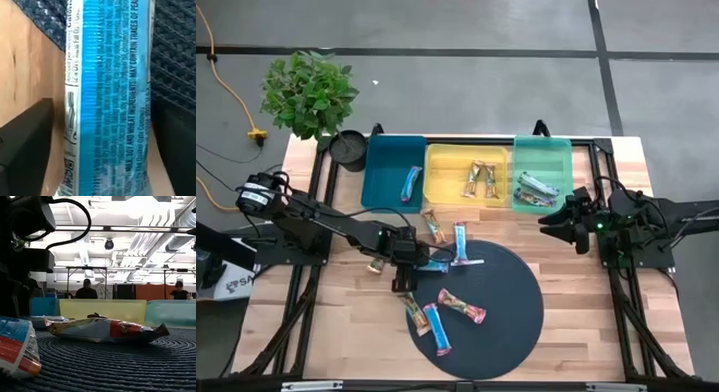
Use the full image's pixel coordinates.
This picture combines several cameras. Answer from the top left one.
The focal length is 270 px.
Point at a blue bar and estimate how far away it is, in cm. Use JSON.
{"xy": [107, 65], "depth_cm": 8.7}
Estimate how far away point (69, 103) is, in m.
0.090
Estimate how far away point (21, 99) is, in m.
0.110
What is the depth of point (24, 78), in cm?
11.0
